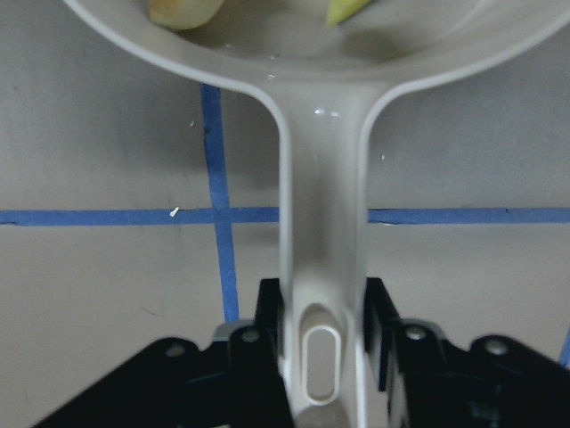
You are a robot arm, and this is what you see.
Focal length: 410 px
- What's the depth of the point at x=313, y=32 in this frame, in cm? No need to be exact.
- The depth is 18 cm.
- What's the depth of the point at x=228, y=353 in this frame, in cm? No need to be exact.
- The depth is 10 cm.
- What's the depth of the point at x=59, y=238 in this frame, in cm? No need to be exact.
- The depth is 25 cm.
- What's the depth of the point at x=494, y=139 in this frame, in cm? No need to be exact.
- The depth is 23 cm.
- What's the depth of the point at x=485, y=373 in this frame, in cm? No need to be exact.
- The depth is 10 cm.
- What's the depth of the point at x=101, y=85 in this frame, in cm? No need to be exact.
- The depth is 22 cm.
